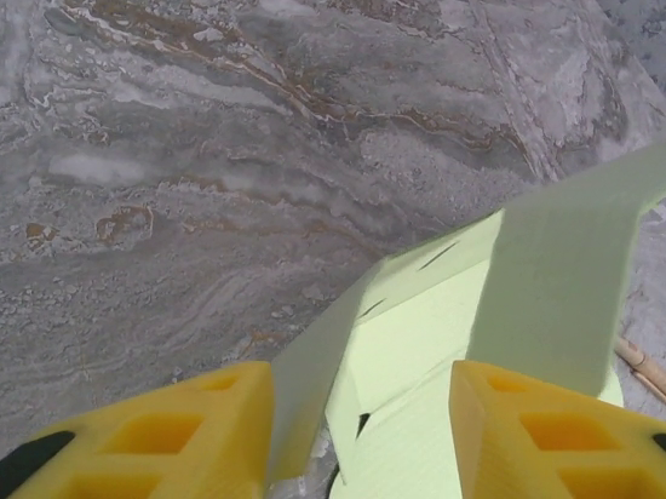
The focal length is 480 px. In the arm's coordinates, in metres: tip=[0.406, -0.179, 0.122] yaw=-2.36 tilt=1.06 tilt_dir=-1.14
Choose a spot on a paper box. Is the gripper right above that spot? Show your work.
Paper box: at (422, 331)
Spot straight below the gripper: (209, 429)
Gap right in the picture ≈ 0.098 m
Gap up in the picture ≈ 0.049 m
Picture right, in the arm's axes = (cos(yaw), sin(yaw)) = (cos(-2.36), sin(-2.36)) = (-0.710, -0.704)
Picture up, in the arm's axes = (-sin(yaw), cos(yaw)) = (0.704, -0.710)
Move = gap right × picture right + gap up × picture up = 0.098 × (-0.710, -0.704) + 0.049 × (0.704, -0.710) = (-0.035, -0.104) m
New position = tip + move = (0.406, -0.179) + (-0.035, -0.104) = (0.371, -0.283) m
Length of the move = √((-0.035)² + (-0.104)²) = 0.110 m
Lined up (within 0.02 m)? 0.110 ≥ 0.02, so no
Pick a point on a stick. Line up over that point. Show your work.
Stick: at (652, 372)
Spot straight below the gripper: (209, 429)
Gap right in the picture ≈ 0.307 m
Gap up in the picture ≈ 0.049 m
Picture right, in the arm's axes = (cos(yaw), sin(yaw)) = (cos(-2.36), sin(-2.36)) = (-0.710, -0.704)
Picture up, in the arm's axes = (-sin(yaw), cos(yaw)) = (0.704, -0.710)
Move = gap right × picture right + gap up × picture up = 0.307 × (-0.710, -0.704) + 0.049 × (0.704, -0.710) = (-0.183, -0.251) m
New position = tip + move = (0.406, -0.179) + (-0.183, -0.251) = (0.223, -0.430) m
Length of the move = √((-0.183)² + (-0.251)²) = 0.311 m
Lined up before the move (within 0.02 m)? 0.311 ≥ 0.02, so no
